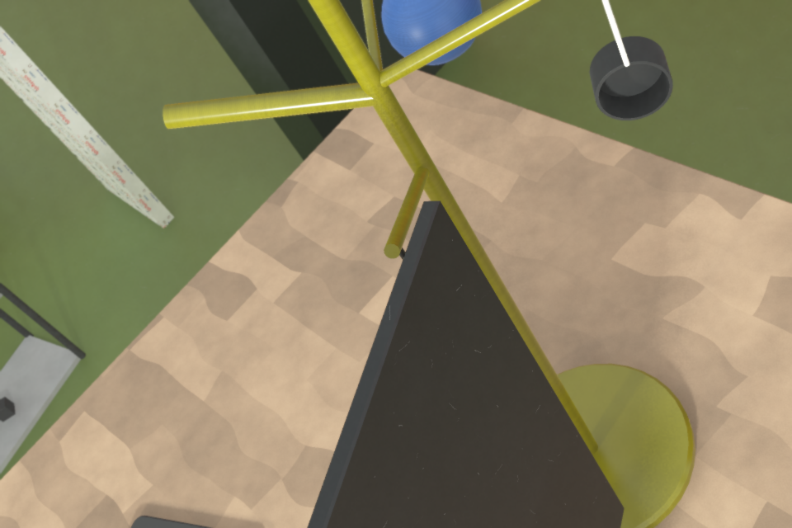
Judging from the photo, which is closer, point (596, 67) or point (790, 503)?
point (596, 67)

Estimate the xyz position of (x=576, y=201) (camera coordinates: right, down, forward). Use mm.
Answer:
(173, -60, 972)

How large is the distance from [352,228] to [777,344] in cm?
45.9

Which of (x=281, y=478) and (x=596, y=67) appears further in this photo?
(x=281, y=478)

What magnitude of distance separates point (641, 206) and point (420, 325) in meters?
0.566

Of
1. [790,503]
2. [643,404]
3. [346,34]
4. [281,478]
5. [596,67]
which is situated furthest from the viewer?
[281,478]

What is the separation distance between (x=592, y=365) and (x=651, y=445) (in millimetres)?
90

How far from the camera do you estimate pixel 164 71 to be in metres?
3.042

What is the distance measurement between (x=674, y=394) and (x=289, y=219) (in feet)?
1.648

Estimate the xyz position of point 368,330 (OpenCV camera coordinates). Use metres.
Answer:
(-0.027, 0.065, 0.985)

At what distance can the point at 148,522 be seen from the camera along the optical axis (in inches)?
37.18

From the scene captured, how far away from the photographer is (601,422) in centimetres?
80.4

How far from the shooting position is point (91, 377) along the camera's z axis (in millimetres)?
2350

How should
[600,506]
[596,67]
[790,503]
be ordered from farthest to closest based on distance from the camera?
[790,503] → [600,506] → [596,67]

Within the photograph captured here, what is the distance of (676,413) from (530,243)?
9.60 inches

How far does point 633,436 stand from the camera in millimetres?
786

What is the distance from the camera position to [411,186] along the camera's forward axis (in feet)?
1.730

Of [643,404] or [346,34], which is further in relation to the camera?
[643,404]

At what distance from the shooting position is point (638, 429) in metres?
0.787

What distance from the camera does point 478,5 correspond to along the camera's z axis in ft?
2.174

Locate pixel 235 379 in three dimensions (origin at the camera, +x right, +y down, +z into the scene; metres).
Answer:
(-0.162, 0.116, 1.020)

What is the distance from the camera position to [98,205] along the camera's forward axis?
276.3 cm

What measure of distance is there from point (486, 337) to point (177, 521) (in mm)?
556
